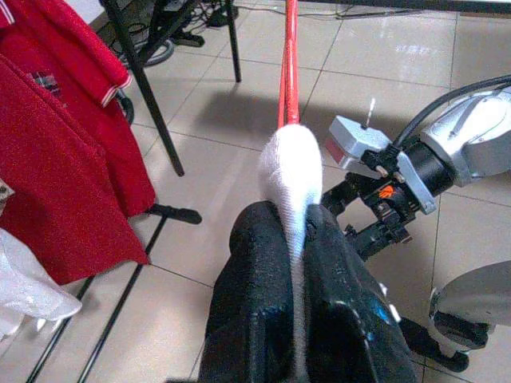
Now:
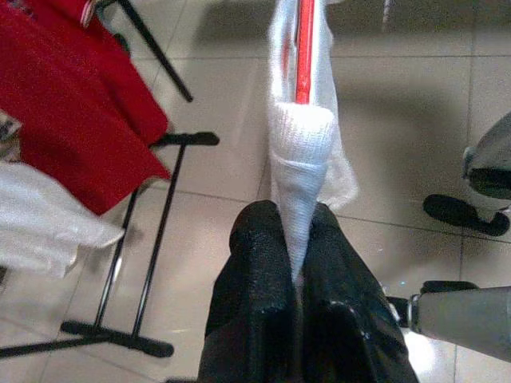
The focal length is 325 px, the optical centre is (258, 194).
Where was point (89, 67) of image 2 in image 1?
[94, 143]
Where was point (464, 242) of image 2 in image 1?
[425, 372]
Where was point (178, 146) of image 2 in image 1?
[159, 217]
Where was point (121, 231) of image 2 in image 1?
[80, 306]
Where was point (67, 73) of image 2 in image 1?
[73, 149]
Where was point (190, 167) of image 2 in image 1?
[166, 242]
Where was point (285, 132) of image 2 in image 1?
moved
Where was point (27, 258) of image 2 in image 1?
out of view
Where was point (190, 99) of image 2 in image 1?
[181, 173]
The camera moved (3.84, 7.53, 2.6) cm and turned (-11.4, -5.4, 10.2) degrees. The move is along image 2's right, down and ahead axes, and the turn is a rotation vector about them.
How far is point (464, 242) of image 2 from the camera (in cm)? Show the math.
In image 1: (425, 372)
Lens distortion: small
Corrected for the turn = (425, 372) rotated by (11.4, 5.4, -10.2) degrees = (474, 270)
Disparity in y = 270 - 242 = 28 px
Pixels from centre = 270 - 194 = 76 px
Depth = (focal length · move down - pixels from centre · move ahead) / disparity = (325 · 7.53 - 76 · 2.6) / 28 = (2447.25 - 197.6) / 28 = 2249.65 / 28 = 80.3 cm
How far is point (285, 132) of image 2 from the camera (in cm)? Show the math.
In image 1: it moved, so can't triangulate
Depth ≈ 6.5 cm
